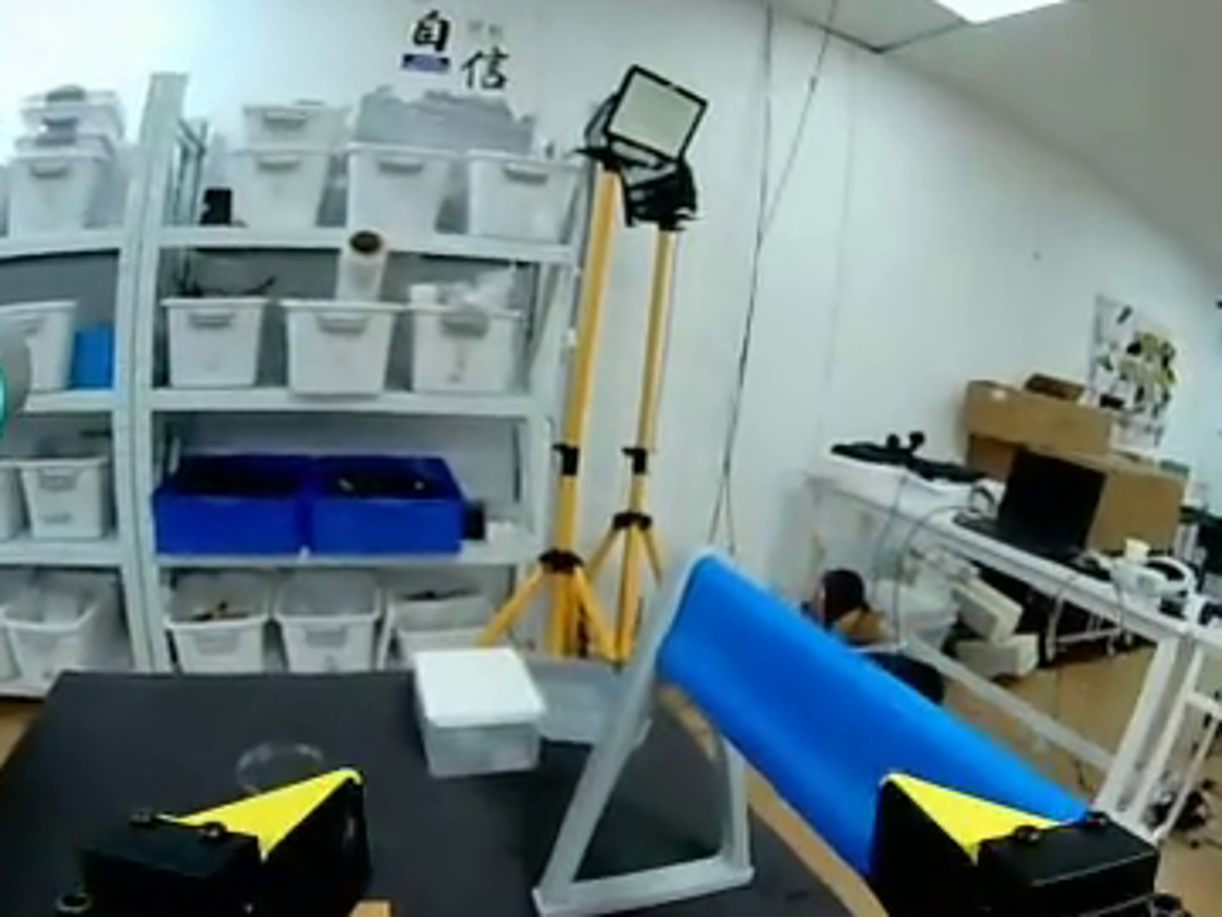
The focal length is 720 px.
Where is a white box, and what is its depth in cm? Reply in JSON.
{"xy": [480, 704], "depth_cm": 60.7}
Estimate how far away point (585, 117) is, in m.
2.199
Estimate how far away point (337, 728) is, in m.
0.644
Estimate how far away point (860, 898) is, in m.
1.485
